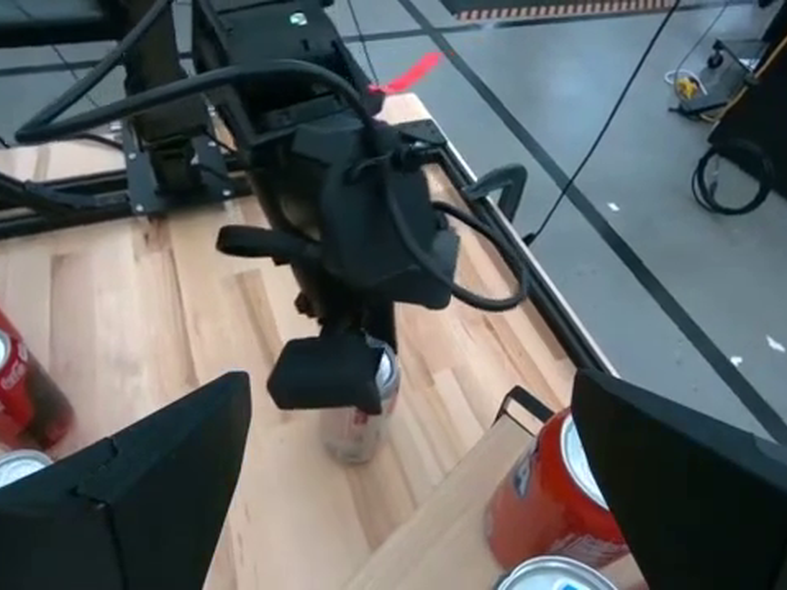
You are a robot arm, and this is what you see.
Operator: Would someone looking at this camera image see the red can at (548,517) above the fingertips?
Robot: No.
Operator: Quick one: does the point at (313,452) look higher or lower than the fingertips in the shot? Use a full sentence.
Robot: The point at (313,452) is lower in the shot.
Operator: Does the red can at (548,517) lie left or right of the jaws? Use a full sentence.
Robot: Relative to the gripper, the red can at (548,517) is on the right.
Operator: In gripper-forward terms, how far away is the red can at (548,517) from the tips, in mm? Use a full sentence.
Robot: Only counting the approach direction, the red can at (548,517) is forward of the fingertip plane by 94 mm.
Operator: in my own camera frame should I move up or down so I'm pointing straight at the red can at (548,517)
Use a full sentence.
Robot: In image space, the end effector points at the red can at (548,517) after moving down.
